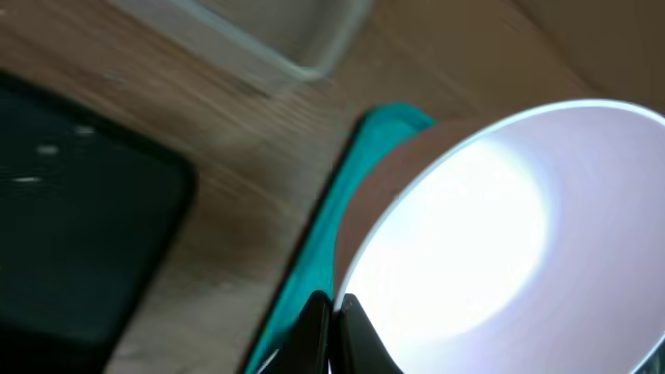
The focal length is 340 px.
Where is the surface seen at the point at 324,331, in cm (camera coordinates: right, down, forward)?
(-0.2, 3.1, 7.2)

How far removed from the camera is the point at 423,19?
1.269ft

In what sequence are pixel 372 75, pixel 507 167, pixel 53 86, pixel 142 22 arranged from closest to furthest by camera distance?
pixel 507 167 < pixel 53 86 < pixel 142 22 < pixel 372 75

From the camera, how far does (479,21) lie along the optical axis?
41.9 cm

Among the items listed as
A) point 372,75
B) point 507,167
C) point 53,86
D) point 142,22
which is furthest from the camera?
point 372,75

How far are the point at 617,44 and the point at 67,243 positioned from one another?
0.631 m

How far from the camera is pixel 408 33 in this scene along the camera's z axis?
1.242 ft

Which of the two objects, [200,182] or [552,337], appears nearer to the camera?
[552,337]

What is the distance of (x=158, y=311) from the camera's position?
0.275 m

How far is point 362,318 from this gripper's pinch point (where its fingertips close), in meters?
0.022

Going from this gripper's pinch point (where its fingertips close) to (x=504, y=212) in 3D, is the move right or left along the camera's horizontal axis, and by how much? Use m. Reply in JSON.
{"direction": "right", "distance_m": 0.070}

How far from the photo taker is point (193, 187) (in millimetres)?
288

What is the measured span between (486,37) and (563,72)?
0.481 ft

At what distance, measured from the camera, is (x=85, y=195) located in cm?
25.7

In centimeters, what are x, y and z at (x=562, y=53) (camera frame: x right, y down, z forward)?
(32.5, -19.1, 47.4)

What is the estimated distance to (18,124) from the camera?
9.55 inches

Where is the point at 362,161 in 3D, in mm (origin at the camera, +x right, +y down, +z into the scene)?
(29, -27, 345)

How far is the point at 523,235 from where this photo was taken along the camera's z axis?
142 mm

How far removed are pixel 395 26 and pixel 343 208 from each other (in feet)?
0.691

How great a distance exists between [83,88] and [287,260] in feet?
0.713

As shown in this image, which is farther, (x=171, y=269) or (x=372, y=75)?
(x=372, y=75)

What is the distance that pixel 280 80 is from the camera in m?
0.273

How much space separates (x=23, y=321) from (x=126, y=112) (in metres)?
0.169

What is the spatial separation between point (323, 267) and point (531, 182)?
0.752 ft

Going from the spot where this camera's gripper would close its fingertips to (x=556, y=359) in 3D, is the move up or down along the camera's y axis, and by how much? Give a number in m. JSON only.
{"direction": "down", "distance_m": 0.037}

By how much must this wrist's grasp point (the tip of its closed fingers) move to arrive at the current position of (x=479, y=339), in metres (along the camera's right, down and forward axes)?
(0.065, 0.033, 0.053)

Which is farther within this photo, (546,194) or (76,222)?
(76,222)
